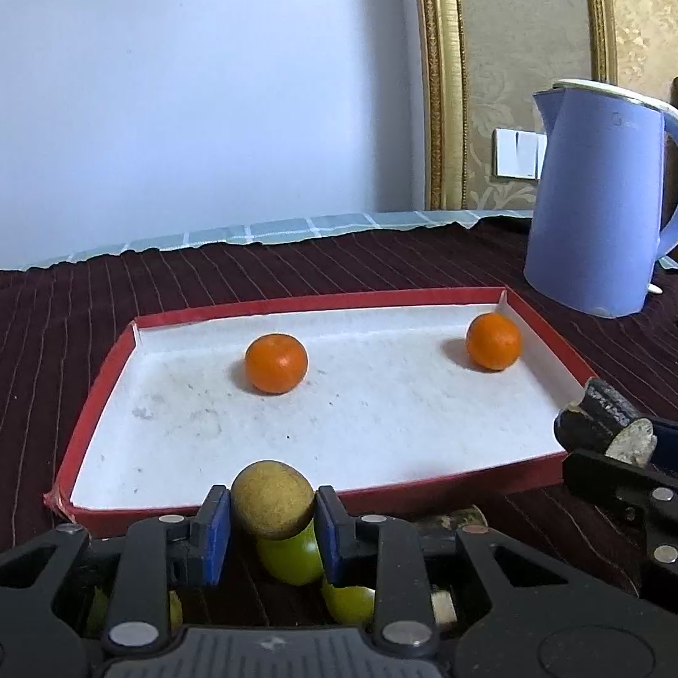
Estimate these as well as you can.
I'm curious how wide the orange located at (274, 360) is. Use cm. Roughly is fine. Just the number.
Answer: 4
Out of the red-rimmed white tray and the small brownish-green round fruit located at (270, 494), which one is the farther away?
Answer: red-rimmed white tray
